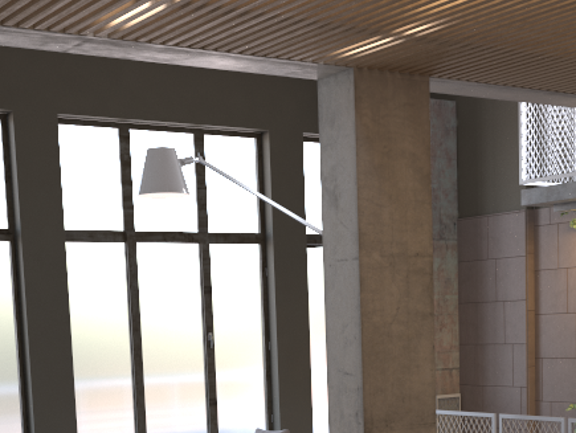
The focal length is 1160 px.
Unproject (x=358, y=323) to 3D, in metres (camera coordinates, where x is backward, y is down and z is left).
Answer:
(-6.36, 0.58, -0.38)

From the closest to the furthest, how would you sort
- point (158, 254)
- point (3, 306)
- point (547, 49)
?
point (547, 49)
point (3, 306)
point (158, 254)

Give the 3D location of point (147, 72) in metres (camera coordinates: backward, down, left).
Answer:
(-13.85, -1.57, 1.58)

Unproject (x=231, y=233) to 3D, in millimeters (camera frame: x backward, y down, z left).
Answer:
(-14443, 220, 691)

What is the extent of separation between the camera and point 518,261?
13.6m

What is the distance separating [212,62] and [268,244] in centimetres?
849

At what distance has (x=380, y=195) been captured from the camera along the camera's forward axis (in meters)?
6.50

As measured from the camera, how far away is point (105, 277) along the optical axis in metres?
13.5

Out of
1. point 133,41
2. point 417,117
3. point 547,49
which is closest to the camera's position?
point 133,41

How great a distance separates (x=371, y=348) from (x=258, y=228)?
27.6 feet

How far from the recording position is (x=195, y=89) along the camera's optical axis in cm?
1417

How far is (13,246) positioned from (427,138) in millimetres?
7234

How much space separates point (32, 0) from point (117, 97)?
8.54 meters

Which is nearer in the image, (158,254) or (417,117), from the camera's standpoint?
(417,117)

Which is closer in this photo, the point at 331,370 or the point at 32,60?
the point at 331,370

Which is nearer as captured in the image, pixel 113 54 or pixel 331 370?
pixel 113 54

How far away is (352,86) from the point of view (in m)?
6.46

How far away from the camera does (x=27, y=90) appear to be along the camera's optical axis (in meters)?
13.0

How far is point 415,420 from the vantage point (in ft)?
21.3

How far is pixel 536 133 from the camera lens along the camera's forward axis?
12835 mm

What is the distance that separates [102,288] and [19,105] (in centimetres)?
213

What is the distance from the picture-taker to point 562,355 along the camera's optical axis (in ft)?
43.1

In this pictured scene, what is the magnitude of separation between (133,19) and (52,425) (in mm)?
8196
